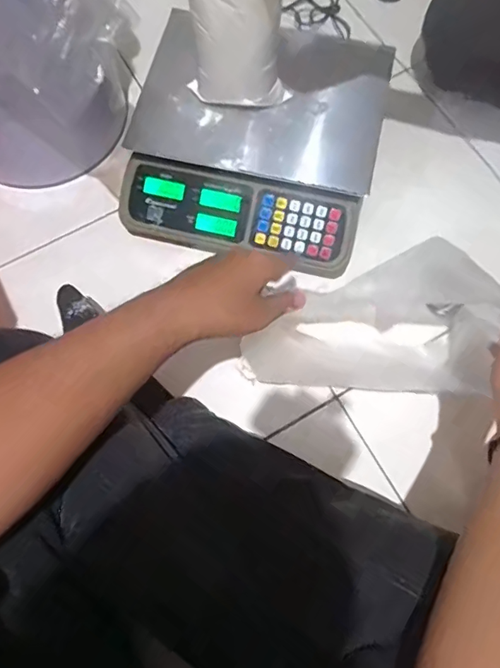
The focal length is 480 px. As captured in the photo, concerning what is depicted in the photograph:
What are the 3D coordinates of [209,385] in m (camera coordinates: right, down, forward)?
(-0.054, 0.067, 0.628)

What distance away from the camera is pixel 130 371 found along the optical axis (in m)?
0.385

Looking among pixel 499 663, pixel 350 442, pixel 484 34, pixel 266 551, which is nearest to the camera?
pixel 499 663

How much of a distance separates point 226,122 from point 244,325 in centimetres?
32.8

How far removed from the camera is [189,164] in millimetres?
618

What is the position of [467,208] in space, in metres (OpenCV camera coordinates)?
(0.325, -0.187, 0.706)

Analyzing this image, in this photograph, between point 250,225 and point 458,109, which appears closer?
point 250,225

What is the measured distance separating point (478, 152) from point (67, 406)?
69.7cm

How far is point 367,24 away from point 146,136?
0.459 meters

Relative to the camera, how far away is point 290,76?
0.648 metres

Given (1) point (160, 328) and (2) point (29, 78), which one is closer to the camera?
(1) point (160, 328)

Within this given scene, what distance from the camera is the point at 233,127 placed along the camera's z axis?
623 mm

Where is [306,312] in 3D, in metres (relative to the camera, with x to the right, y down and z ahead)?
(0.078, -0.030, 0.659)

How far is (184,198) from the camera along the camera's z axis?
2.097 ft

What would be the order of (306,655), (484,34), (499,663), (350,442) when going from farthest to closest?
(484,34) → (350,442) → (306,655) → (499,663)

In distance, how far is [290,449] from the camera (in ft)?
2.007

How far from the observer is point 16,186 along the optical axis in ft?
2.334

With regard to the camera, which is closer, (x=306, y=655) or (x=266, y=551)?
(x=306, y=655)

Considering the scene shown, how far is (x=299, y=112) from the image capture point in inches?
25.22

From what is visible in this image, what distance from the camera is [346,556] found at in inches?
16.58

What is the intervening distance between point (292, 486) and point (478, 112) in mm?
646

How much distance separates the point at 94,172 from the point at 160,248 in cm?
15.4

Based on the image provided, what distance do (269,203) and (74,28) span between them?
28.9 cm
